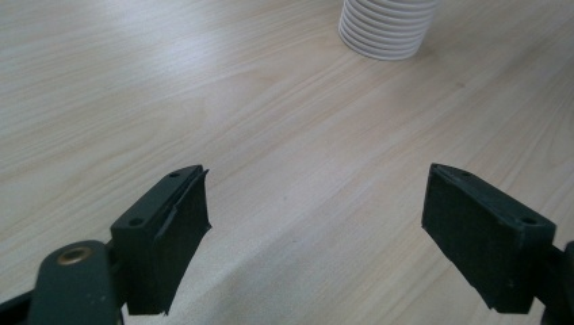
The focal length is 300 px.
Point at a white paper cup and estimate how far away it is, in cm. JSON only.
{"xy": [383, 25], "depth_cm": 21.9}
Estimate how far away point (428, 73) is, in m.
0.237
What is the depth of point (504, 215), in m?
0.065
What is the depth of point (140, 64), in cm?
21.7
